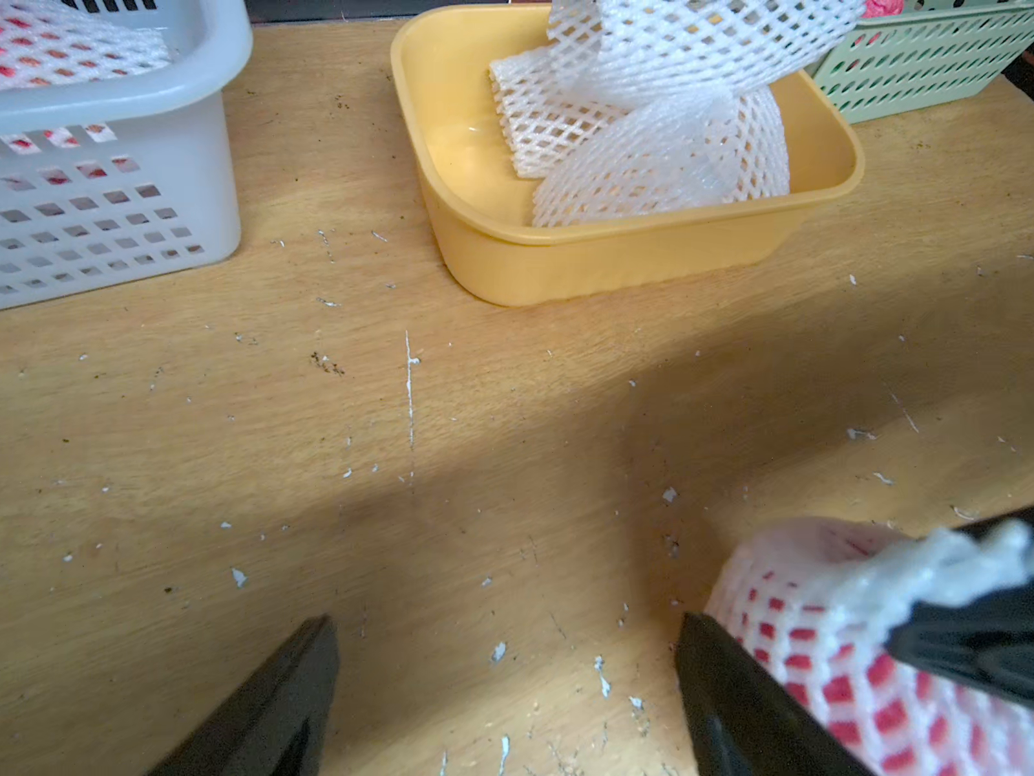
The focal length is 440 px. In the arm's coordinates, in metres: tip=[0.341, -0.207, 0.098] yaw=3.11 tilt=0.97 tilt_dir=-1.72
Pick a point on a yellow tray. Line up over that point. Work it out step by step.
Yellow tray: pixel (512, 262)
Where the gripper would land: (464, 641)
Offset right in the image ~ 0.013 m
Offset up in the image ~ 0.143 m
Image right, in the arm's axes = (cos(yaw), sin(yaw)) = (cos(3.11), sin(3.11)) = (-1.000, 0.032)
Image up, in the arm's axes = (-sin(yaw), cos(yaw)) = (-0.032, -1.000)
Move = offset right * image right + offset up * image up = 0.013 * (-1.000, 0.032) + 0.143 * (-0.032, -1.000) = (-0.018, -0.143) m
Goal = tip + move = (0.341, -0.207) + (-0.018, -0.143) = (0.323, -0.350) m
Distance to move = sqrt((-0.018)**2 + (-0.143)**2) = 0.144 m
Lined up to begin with (within 0.02 m)? 0.144 >= 0.02, so no
